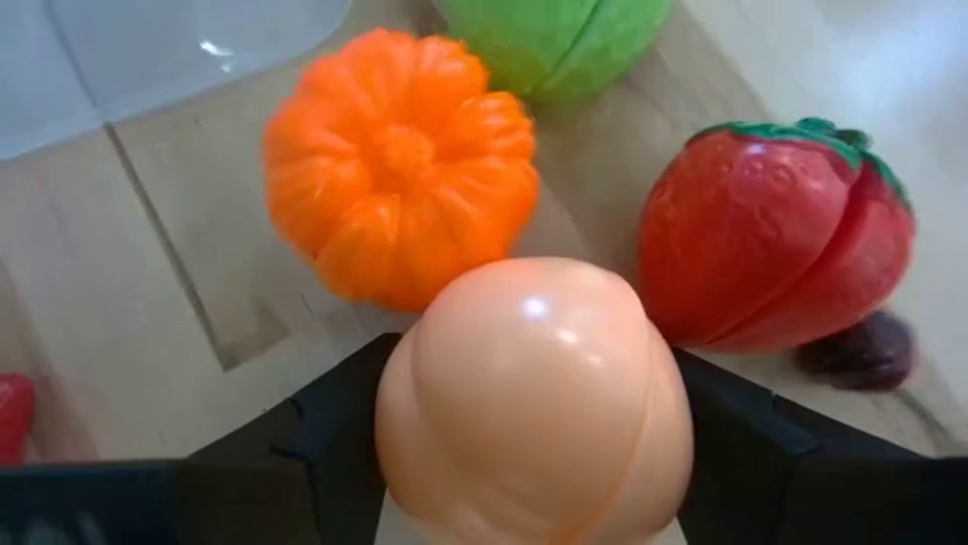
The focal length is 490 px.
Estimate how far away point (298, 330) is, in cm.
11.4
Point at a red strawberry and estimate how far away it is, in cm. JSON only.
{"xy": [772, 227], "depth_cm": 7.8}
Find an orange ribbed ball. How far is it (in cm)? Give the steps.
Pixel: (403, 167)
Edges: (303, 255), (488, 87)
Size in the image = √((488 - 303)² + (255 - 87)²) = 250 px
Physical size ≈ 4.6 cm
Depth = focal length · physical size / size in the image = 490 · 4.6 / 250 = 9.0 cm
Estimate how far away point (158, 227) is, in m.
0.117
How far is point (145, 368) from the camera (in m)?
0.112
